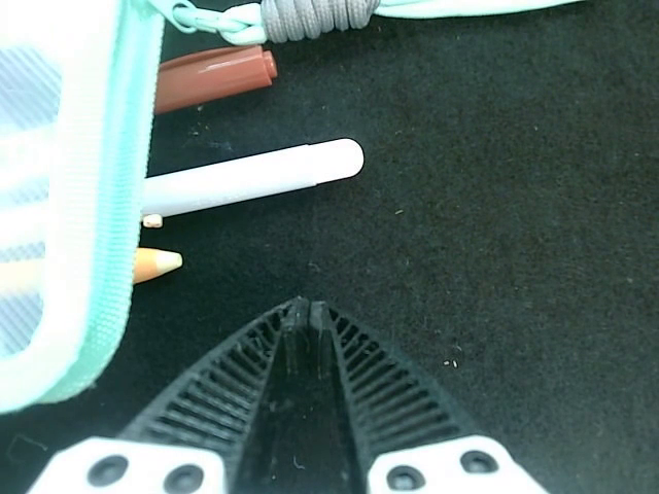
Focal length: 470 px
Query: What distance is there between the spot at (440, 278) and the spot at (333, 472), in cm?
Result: Approximately 6.6 centimetres
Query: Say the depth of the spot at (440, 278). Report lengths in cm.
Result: Approximately 14.4 centimetres
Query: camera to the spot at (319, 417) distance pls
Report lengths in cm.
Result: Approximately 13.6 centimetres
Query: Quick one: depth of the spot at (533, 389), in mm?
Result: Approximately 139 millimetres
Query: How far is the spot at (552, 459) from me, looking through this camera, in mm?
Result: Approximately 136 millimetres
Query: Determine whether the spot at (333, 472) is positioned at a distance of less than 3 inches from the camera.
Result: No
